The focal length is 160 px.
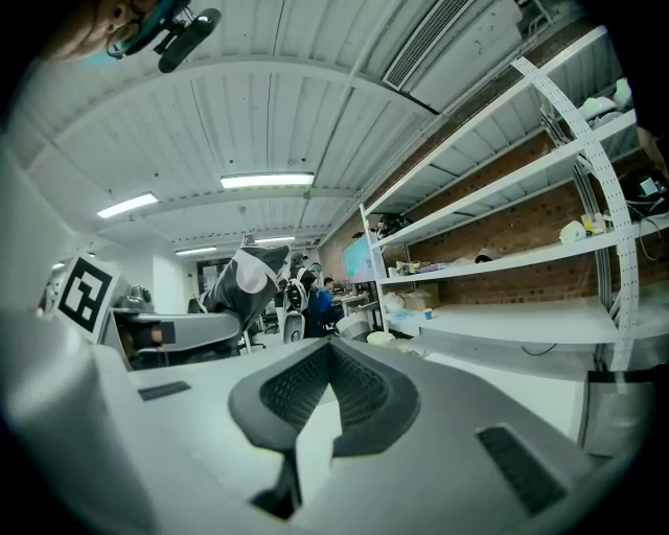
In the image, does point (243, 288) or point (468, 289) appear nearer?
point (243, 288)

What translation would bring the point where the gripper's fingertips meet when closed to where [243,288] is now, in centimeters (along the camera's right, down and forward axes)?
(-8.6, -2.6, 4.4)

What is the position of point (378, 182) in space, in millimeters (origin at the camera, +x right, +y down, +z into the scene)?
(738, -1279, 2299)

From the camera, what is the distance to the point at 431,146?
4.670 ft

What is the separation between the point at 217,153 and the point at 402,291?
3135 millimetres

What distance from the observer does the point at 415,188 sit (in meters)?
1.368

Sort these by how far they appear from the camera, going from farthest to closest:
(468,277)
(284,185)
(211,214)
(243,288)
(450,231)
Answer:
(211,214) → (284,185) → (450,231) → (468,277) → (243,288)

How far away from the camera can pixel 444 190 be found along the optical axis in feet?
4.612

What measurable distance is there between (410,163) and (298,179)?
4.931ft

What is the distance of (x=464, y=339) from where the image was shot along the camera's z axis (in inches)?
51.79

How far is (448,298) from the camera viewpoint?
1.531 meters

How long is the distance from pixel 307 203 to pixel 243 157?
174.6 cm

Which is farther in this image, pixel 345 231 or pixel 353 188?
pixel 345 231

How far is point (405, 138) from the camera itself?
1716mm

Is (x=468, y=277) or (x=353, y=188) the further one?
(x=353, y=188)

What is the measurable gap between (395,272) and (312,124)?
1.925 meters

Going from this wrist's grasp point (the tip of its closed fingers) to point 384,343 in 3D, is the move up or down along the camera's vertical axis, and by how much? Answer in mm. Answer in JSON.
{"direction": "down", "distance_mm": 782}

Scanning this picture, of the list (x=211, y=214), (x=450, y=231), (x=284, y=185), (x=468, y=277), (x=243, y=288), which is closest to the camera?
(x=243, y=288)

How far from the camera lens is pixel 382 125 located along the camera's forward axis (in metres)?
1.577

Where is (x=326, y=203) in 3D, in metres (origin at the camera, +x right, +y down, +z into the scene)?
(-0.134, -1.361, 3.478)

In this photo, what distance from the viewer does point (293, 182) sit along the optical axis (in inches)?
76.99

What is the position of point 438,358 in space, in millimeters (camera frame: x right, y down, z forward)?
(370, 337, 439)

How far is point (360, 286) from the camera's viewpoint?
3236 mm

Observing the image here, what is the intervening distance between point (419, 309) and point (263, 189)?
9.609 ft

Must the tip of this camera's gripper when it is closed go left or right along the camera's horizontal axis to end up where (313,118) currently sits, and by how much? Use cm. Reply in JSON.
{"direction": "left", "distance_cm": 20.9}

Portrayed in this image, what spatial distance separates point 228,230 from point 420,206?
4.380 m

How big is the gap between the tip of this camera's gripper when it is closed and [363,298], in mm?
2960
